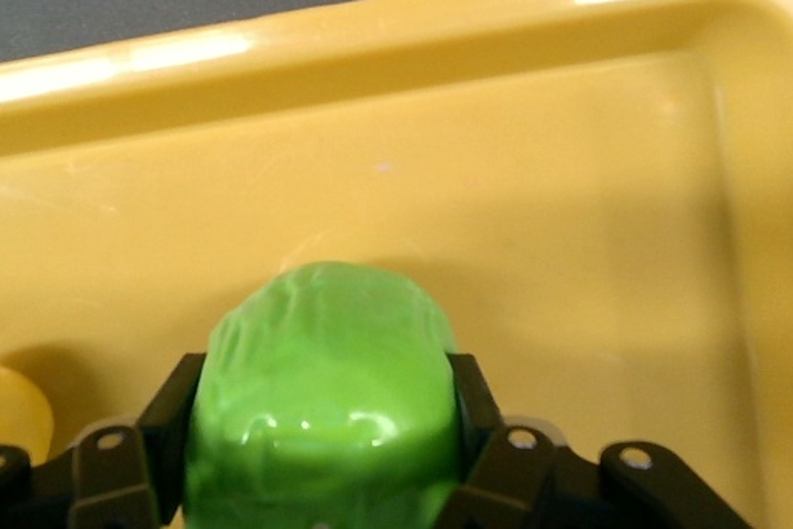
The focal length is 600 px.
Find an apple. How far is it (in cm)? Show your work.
Location: (321, 400)
Edges: (194, 403), (457, 403)
Size in the image = 457 - 194 = 263 px
Actual size ≈ 5.9 cm
Distance from the camera = focal length * actual size / size in the image = 600 * 5.9 / 263 = 13.5 cm
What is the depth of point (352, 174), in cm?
18.7
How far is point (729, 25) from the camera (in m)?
0.17
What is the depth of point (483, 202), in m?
0.18
